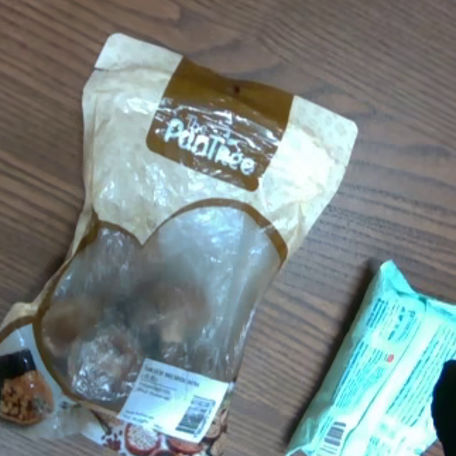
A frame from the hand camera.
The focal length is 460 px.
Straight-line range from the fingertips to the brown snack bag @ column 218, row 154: seven inches.
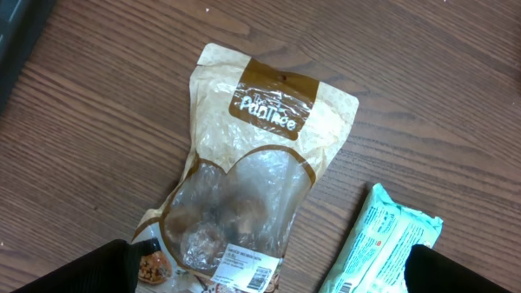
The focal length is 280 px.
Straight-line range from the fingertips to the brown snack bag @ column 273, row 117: seven inches.
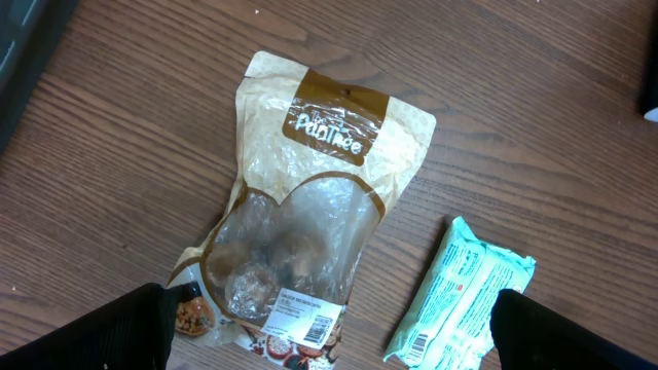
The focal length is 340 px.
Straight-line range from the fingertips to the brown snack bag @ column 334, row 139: seven inches.
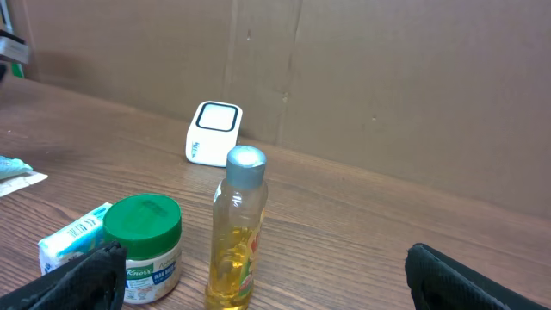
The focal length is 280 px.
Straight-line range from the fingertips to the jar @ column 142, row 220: eight inches.
